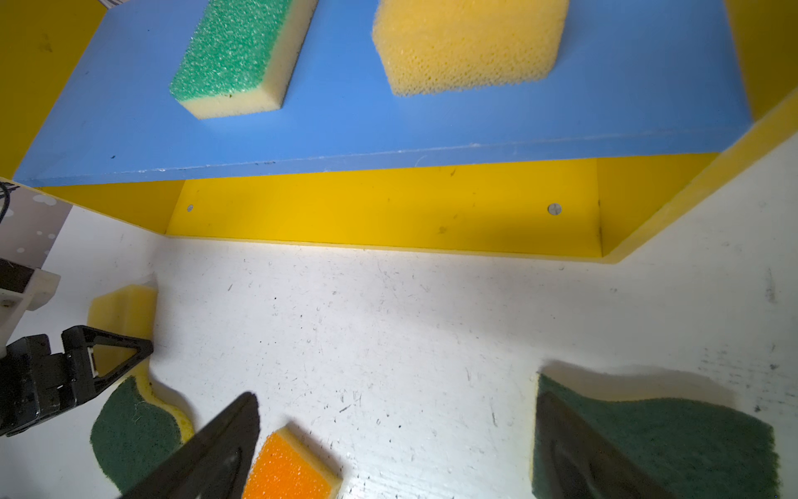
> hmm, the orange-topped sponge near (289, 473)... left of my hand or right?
left
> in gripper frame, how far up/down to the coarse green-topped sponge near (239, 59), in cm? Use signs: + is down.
-10.3
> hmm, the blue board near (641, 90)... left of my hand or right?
right
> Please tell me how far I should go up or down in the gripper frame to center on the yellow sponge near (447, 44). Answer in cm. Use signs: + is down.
-10.3
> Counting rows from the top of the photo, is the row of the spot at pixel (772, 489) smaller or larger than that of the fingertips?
larger
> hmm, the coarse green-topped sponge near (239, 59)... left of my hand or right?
left
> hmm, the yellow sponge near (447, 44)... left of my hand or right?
right
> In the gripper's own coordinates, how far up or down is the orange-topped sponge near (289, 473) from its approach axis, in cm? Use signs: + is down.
15.9
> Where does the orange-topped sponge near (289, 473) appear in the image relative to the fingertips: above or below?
below
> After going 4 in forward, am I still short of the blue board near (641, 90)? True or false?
false
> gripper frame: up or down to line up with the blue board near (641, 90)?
up
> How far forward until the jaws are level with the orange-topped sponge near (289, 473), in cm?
5.9
